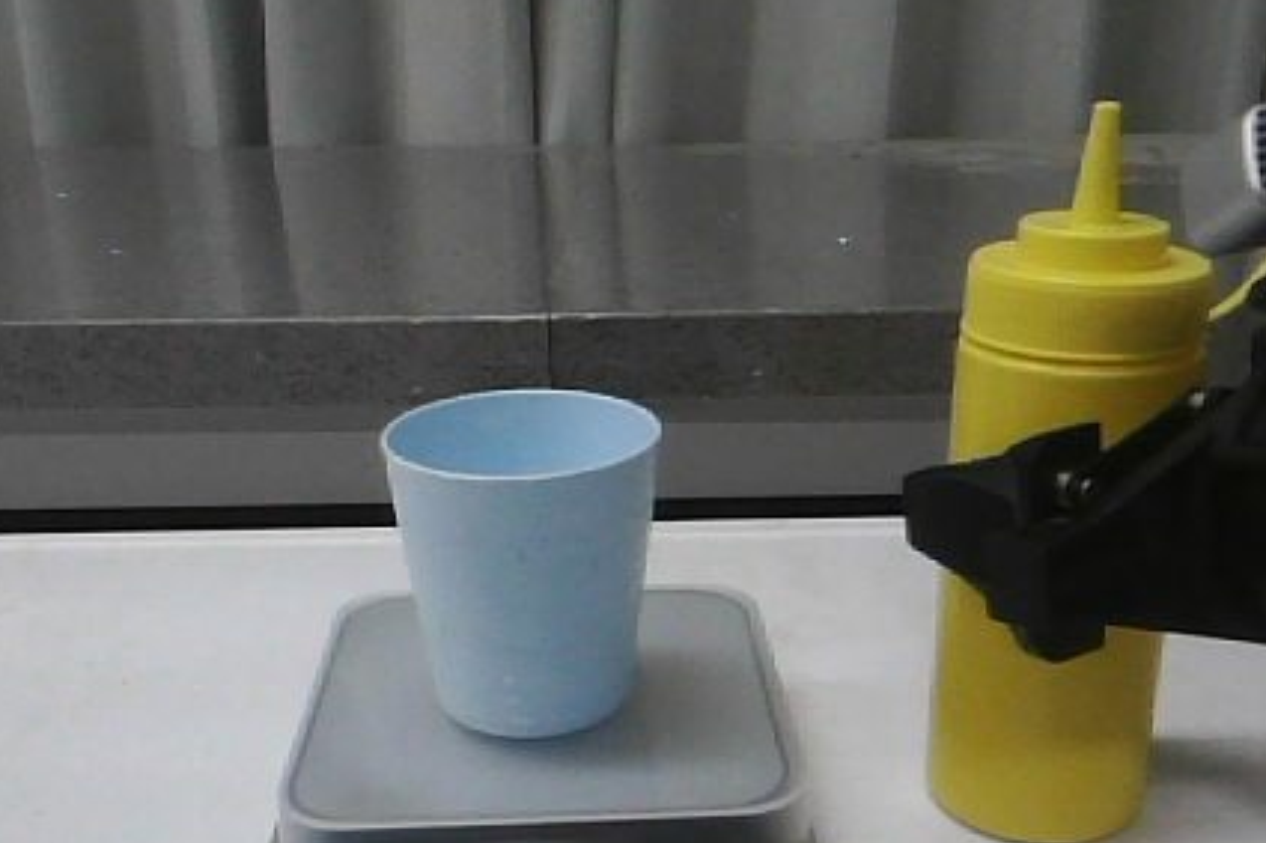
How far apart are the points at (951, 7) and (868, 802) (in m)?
0.996
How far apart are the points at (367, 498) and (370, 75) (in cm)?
68.7
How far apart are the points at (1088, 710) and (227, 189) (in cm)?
103.2
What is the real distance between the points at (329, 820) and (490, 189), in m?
0.933
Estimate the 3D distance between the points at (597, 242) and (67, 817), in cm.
88.4
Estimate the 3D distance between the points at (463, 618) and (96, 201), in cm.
101.2
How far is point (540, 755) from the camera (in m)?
0.406
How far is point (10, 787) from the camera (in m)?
0.463
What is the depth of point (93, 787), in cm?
45.9
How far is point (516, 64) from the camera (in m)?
1.178
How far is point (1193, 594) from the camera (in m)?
0.335
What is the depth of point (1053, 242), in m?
0.376
